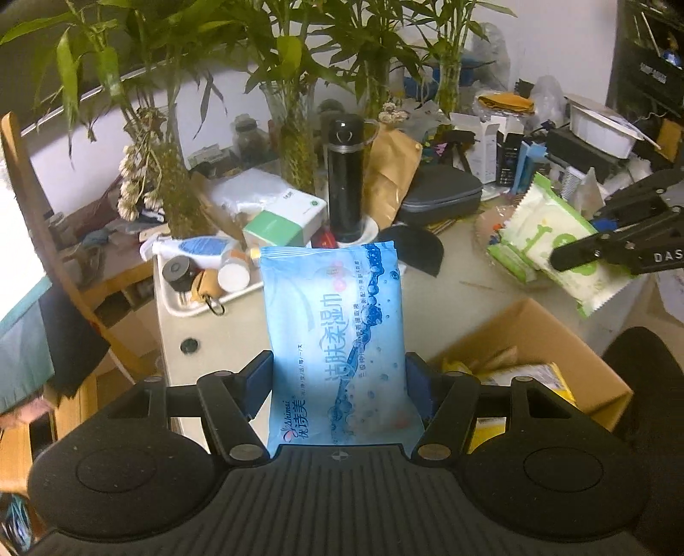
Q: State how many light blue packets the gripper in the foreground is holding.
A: One packet.
Q: Answer this for the image: the blue wet-wipe pack located at [336, 338] closer to the camera than the open cardboard box located at [526, 342]?
A: Yes.
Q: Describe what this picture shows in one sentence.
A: A black gripper holds a light blue packet over a cluttered table with plants in glass vases, a cardboard box and assorted household items, while another robot arm on the right holds a green and white packet.
Q: In this picture, how far from the camera is pixel [216, 419]?
A: About 69 millimeters.
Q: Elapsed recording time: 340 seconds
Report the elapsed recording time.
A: The elapsed recording time is 340 seconds.
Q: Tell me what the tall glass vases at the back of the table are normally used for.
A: They are normally used for holding plants or cut stems in water.
